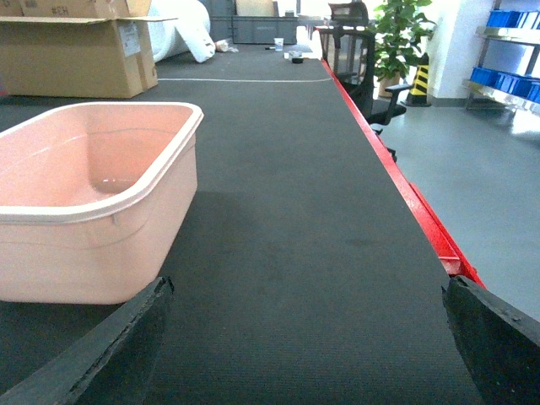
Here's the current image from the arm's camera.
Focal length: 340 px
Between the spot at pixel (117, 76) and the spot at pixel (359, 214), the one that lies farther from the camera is the spot at pixel (117, 76).
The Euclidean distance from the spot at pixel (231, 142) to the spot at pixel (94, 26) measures 26.4 inches.
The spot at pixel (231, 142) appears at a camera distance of 32.7 inches.
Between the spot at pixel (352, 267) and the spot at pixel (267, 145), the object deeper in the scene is the spot at pixel (267, 145).
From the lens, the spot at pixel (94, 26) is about 42.0 inches away.
